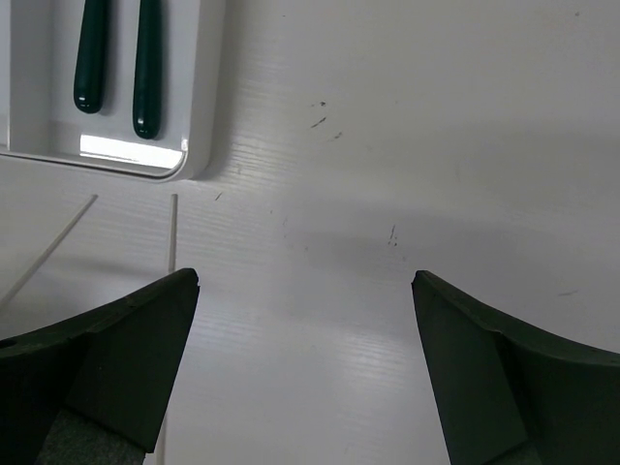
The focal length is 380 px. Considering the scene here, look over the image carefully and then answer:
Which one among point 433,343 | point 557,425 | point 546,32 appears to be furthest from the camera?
point 546,32

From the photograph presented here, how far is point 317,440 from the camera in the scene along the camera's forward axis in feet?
0.901

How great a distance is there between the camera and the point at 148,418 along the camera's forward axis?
0.356 feet

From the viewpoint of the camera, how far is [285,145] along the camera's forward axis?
23.9cm

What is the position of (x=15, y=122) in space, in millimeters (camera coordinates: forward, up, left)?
(211, 60, 171)

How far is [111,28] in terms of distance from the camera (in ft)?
0.739

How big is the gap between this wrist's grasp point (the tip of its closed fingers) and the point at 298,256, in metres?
0.102

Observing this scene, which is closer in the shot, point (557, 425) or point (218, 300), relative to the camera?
point (557, 425)

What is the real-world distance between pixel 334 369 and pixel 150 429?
17.0 centimetres

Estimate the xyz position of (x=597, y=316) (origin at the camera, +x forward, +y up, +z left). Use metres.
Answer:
(0.248, -0.057, -0.184)

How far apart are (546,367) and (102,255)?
269 mm

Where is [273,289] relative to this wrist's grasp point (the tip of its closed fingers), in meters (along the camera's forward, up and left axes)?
(0.107, -0.021, 0.024)

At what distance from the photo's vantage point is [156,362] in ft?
0.371

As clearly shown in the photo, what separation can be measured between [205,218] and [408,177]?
0.133 meters

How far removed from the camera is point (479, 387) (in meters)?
0.089

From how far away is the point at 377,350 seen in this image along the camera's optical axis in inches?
10.23

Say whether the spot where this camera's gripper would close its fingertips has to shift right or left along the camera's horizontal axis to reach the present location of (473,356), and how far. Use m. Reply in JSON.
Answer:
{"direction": "right", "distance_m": 0.043}

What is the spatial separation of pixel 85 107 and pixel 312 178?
0.462 ft

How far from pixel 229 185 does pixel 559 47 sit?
0.708 ft

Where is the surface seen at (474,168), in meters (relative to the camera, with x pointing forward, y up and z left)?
(0.236, 0.038, -0.097)

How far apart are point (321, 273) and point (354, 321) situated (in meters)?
0.040

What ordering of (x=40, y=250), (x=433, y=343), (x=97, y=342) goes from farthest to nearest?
(x=40, y=250), (x=433, y=343), (x=97, y=342)

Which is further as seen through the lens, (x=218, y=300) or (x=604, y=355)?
(x=218, y=300)

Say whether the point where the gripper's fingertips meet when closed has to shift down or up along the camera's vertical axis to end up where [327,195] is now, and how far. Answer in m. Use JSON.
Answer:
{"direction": "up", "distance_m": 0.041}

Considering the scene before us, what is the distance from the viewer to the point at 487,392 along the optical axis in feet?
0.275

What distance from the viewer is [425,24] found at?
0.223 metres

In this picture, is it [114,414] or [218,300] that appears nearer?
[114,414]
